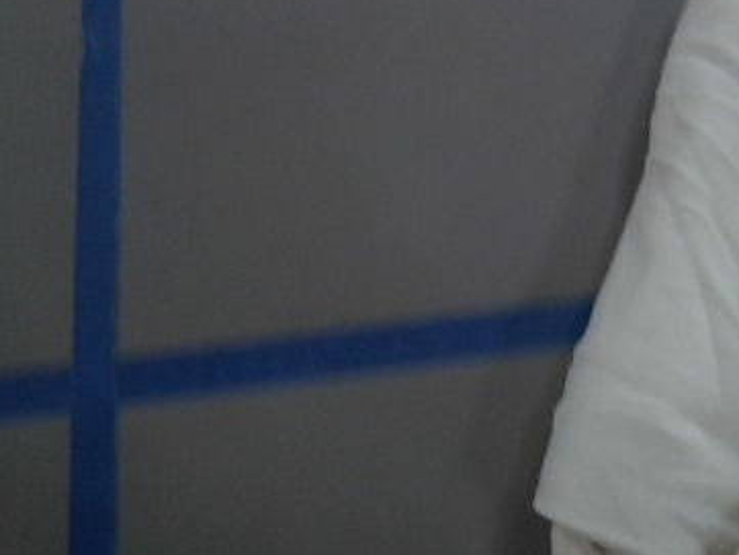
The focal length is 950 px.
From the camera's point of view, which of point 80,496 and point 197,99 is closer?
point 80,496

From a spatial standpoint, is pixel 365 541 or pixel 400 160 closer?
pixel 365 541

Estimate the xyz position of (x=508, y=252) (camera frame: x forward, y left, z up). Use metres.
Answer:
(0.214, -0.031, 0.006)

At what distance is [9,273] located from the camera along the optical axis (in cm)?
22.0

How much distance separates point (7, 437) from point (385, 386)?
0.08 m

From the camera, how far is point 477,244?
215mm

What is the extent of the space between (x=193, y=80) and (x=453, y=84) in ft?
0.20

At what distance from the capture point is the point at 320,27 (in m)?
0.23

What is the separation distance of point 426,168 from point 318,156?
0.084 ft

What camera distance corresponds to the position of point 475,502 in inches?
7.79

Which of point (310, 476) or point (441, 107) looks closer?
point (310, 476)

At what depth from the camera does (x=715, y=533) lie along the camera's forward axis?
0.19 m

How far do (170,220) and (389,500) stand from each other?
0.08m

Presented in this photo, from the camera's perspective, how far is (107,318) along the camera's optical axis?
8.50 inches

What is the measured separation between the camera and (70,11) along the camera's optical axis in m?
0.24

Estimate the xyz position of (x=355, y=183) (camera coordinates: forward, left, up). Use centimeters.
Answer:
(22.2, 0.3, 2.2)

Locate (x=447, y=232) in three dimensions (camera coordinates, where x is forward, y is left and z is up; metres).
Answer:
(0.216, -0.018, 0.010)

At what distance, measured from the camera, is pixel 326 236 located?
0.22 m

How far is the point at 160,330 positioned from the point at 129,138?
0.156 ft

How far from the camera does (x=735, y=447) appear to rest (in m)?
0.19

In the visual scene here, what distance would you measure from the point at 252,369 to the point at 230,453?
18 mm
